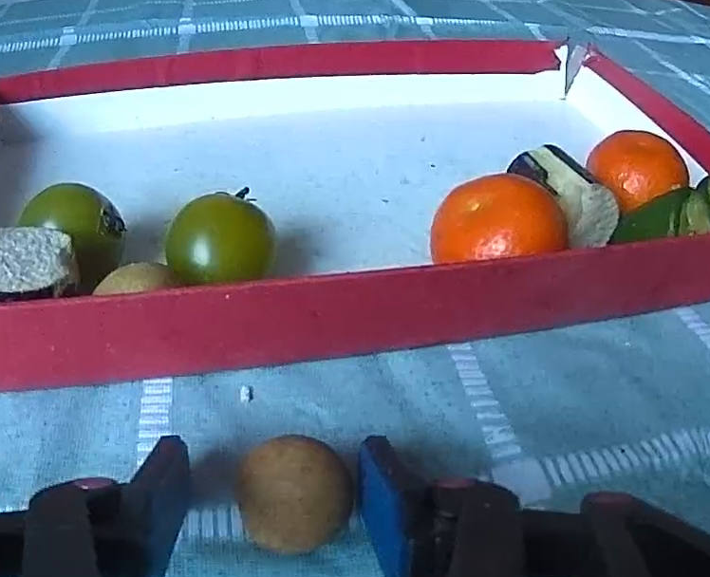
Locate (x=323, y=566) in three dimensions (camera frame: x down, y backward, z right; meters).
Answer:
(0.061, -0.148, -0.006)

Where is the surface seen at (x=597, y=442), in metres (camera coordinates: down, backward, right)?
(0.041, -0.181, 0.066)

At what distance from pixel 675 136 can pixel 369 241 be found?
164 mm

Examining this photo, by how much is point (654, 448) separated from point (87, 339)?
15.5 cm

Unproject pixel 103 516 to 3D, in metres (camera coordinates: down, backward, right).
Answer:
(0.033, -0.094, -0.036)

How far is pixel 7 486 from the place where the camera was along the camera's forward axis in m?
0.156

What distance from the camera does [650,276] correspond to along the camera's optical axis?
214 millimetres

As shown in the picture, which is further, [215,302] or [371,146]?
[371,146]

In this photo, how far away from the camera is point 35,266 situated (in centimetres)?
18.0

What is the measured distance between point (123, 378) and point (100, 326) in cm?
2.1

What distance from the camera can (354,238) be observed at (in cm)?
25.5

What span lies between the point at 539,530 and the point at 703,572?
0.025 meters

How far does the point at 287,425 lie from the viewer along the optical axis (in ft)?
0.603

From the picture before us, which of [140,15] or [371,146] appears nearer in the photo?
[371,146]

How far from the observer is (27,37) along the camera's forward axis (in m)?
0.468

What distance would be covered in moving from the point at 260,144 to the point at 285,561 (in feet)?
0.680

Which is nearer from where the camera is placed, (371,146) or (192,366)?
(192,366)

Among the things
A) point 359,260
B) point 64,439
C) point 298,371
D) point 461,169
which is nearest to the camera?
point 64,439

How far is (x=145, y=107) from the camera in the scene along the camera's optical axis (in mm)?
323

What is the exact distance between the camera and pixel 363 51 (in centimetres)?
34.6

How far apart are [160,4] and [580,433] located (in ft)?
1.704

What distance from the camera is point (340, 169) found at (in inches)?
11.71

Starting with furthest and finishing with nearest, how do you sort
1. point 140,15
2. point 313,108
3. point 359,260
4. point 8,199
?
point 140,15 > point 313,108 > point 8,199 > point 359,260
